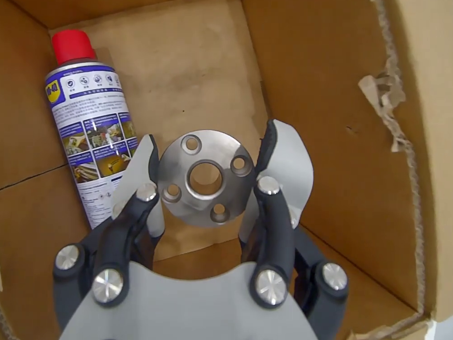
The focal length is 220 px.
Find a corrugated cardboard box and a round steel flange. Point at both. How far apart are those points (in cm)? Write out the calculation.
Corrugated cardboard box: at (293, 39), depth: about 17.4 cm
Round steel flange: at (219, 202), depth: about 11.8 cm
Offset in the image plane: about 13.6 cm
Depth offset = 17.4 - 11.8 = 5.6 cm
Distance = sqrt(offset in the image plane^2 + depth offset^2) = sqrt(13.6^2 + 5.6^2) = 14.7 cm
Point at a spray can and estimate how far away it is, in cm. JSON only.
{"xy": [85, 93], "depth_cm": 17.6}
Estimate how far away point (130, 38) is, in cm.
23.5
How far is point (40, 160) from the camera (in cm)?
16.4
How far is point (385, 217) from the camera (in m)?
0.132
